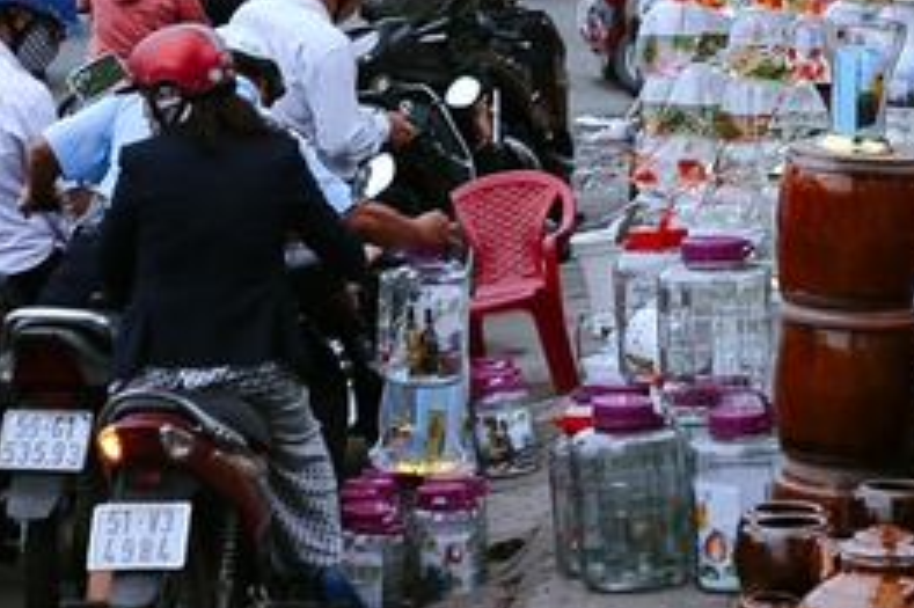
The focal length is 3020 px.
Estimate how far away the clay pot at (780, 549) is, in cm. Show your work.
Edge pixels: (780, 502), (780, 595)
Real size ≈ 22.6 cm
Apparent size = 595 - 502 = 93 px
Depth = focal length × real size / apparent size = 3020 × 22.6 / 93 = 733.9 cm
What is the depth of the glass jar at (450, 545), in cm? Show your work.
Edge pixels: (445, 475), (451, 596)
Real size ≈ 35.9 cm
Apparent size = √((451 - 445)² + (596 - 475)²) = 121 px
Depth = focal length × real size / apparent size = 3020 × 35.9 / 121 = 896.0 cm
